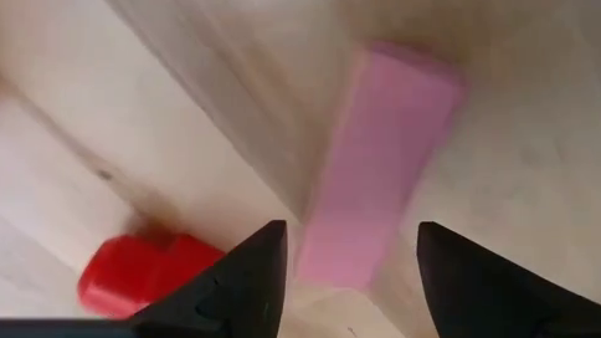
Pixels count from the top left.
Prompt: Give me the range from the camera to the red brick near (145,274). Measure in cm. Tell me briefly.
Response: 13.1 cm.

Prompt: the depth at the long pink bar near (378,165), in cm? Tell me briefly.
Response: I'd say 11.1 cm.

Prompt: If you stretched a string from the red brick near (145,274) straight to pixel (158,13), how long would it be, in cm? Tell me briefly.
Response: ~8.0 cm

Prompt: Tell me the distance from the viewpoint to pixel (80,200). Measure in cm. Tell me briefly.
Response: I'd say 14.2 cm.

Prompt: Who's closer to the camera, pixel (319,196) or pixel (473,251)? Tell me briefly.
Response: That would be pixel (473,251).

